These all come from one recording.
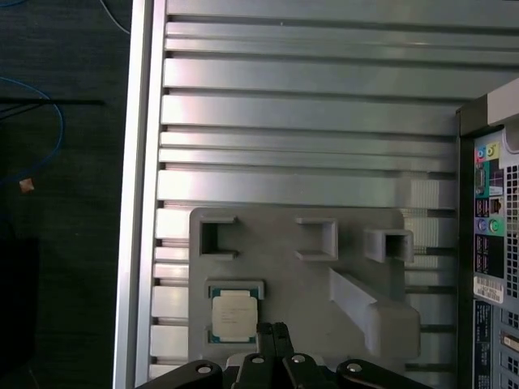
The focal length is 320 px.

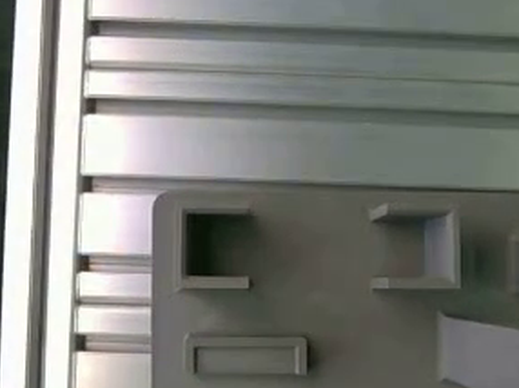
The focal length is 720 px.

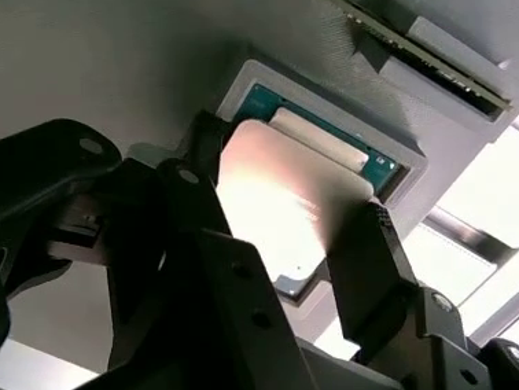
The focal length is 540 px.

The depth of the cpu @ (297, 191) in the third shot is 0.148 metres.
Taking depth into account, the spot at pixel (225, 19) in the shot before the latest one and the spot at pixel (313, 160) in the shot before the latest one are 0.084 metres apart.
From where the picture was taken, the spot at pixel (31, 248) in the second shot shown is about 0.355 metres away.
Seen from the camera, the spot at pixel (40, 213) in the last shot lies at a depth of 0.101 metres.
